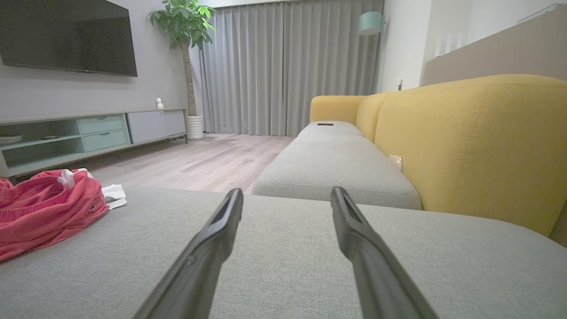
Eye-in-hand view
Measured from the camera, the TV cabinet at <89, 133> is 1.88 metres away.
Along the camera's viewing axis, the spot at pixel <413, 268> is 0.29 metres out.
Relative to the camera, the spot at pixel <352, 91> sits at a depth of 3.58 metres.
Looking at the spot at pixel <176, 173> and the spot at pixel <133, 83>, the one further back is the spot at pixel <133, 83>.
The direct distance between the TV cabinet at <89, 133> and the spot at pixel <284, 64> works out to 2.90 metres.
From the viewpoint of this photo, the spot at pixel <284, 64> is 3.66 metres away.
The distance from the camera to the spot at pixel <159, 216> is 0.42 metres.
